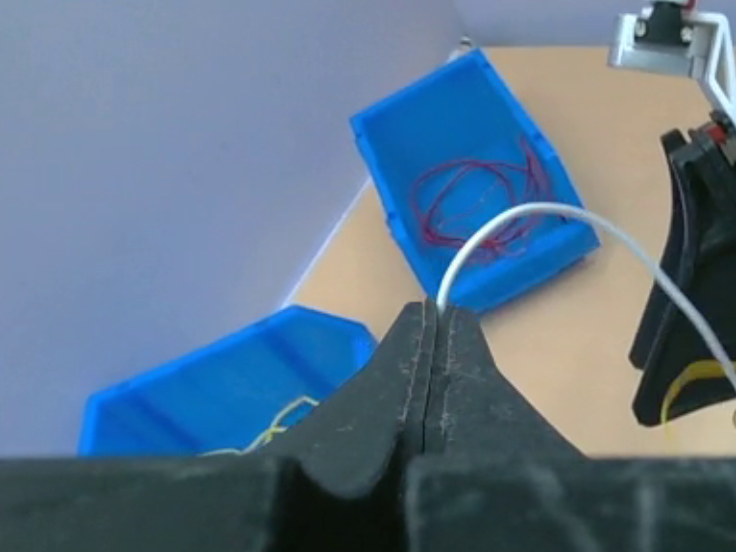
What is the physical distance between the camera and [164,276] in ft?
2.33

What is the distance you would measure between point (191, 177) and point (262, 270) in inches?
5.04

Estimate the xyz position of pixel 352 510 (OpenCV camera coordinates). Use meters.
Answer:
(-0.001, 0.014, 0.046)

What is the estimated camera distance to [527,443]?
0.261ft

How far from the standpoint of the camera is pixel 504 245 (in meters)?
0.70

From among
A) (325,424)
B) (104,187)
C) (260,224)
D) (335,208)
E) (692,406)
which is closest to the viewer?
(325,424)

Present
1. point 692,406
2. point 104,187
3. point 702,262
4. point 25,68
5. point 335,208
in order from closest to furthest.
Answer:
point 702,262
point 692,406
point 25,68
point 104,187
point 335,208

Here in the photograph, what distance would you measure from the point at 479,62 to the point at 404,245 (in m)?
0.22

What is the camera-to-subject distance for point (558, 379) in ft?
1.96

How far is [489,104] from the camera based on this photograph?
0.76 metres

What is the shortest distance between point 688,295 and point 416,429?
0.23m

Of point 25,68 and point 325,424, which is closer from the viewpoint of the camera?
point 325,424

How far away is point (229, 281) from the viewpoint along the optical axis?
766 mm

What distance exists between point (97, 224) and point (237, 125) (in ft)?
0.54

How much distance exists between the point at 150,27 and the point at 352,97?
0.25m

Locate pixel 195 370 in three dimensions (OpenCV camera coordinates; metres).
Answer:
(-0.142, 0.078, 0.656)

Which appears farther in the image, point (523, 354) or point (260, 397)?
point (260, 397)

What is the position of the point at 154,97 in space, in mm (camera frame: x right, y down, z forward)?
(-183, -155, 671)

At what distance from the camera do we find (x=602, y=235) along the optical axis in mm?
666

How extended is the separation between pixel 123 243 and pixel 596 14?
0.57m

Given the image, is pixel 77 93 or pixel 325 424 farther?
pixel 77 93

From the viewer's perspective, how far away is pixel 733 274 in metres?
0.28

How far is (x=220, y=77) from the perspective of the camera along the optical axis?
714 millimetres
